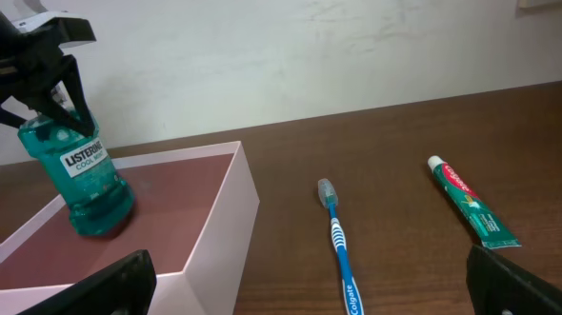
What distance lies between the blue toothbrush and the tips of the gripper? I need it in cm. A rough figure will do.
Estimated at 27 centimeters.
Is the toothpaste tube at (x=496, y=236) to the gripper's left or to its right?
Right.
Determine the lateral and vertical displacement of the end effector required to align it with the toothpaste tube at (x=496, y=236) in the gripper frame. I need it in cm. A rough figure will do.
The gripper should go 18 centimeters right and 12 centimeters down.
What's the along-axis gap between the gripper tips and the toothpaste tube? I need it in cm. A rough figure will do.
Approx. 15 centimeters.
